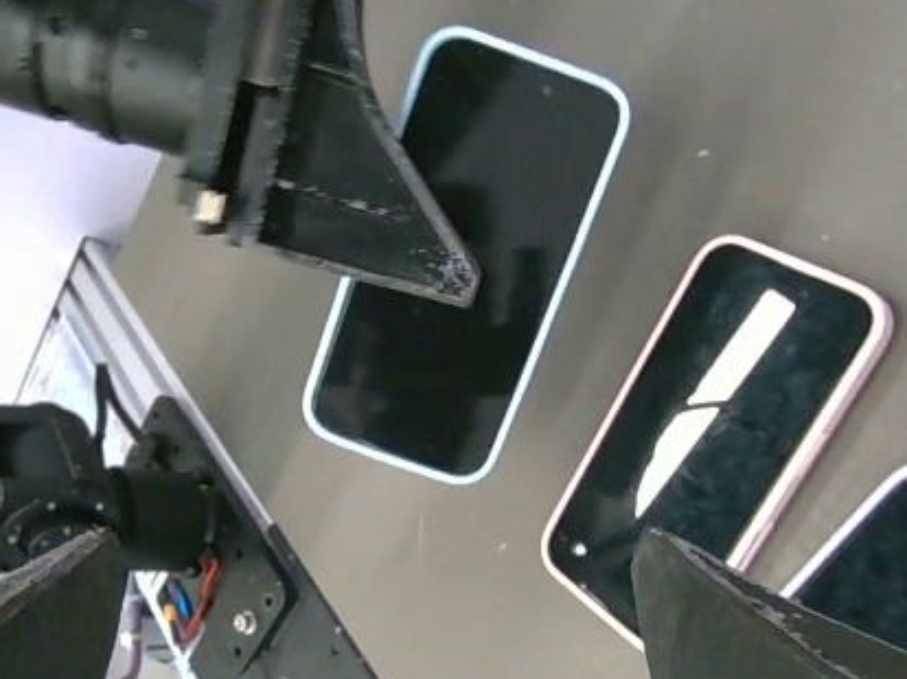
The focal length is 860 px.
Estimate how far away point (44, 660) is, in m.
0.11
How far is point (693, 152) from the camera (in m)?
0.35
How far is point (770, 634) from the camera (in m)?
0.10
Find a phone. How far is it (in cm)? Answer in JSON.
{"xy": [511, 132], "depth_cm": 29.3}
